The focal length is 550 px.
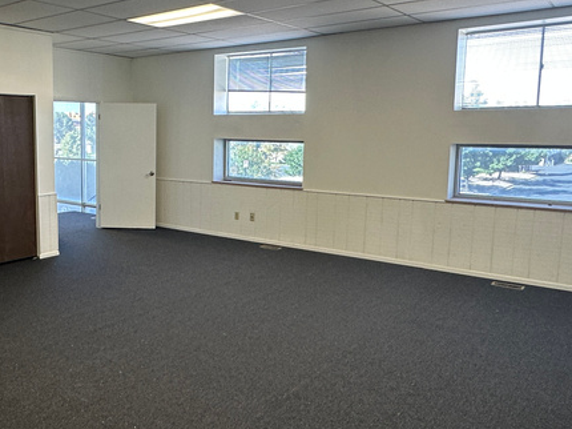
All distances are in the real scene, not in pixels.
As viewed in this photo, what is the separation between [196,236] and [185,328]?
11.8 ft

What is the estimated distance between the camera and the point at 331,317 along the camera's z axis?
15.0 feet

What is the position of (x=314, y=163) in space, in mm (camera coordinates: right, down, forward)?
(258, -628, 6881)

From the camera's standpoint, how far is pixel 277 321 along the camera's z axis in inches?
173

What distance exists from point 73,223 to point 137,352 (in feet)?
17.3

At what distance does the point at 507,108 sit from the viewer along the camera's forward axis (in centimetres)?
581

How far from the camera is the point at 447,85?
19.7 ft

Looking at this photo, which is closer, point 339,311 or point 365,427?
point 365,427

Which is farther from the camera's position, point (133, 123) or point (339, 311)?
point (133, 123)

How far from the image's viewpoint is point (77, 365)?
3.30 meters

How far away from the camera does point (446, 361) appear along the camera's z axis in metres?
3.88

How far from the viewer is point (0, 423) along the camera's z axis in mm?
2586

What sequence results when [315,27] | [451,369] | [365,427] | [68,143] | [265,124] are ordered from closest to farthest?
[365,427] → [451,369] → [315,27] → [265,124] → [68,143]

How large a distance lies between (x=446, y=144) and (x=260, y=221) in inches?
97.0

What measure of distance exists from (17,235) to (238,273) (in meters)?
2.53

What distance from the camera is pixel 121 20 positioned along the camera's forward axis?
5.34m

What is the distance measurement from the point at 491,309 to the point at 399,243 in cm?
156

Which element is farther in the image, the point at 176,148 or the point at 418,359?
the point at 176,148

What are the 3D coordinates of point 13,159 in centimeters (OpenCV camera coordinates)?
(-305, -61, 562)

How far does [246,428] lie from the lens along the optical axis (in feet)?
9.24

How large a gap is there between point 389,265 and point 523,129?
1854mm

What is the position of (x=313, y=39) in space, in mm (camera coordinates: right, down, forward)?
(240, -2064, 6638)

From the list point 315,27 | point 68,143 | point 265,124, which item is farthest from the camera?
point 68,143
